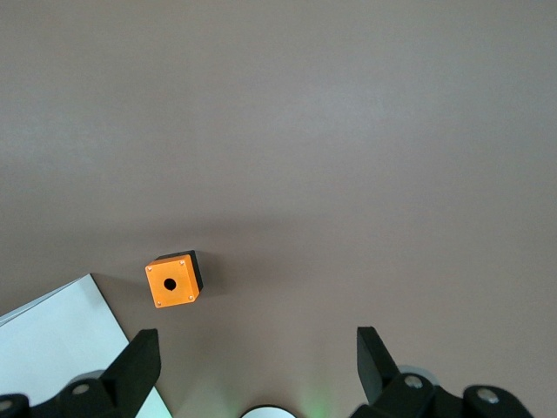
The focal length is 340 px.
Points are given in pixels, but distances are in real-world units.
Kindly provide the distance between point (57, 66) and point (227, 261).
~46.0 cm
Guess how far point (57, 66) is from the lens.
Looks like 58.8 cm.
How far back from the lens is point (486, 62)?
It's 57.0 cm away.
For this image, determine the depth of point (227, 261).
Looks like 63.8 cm.
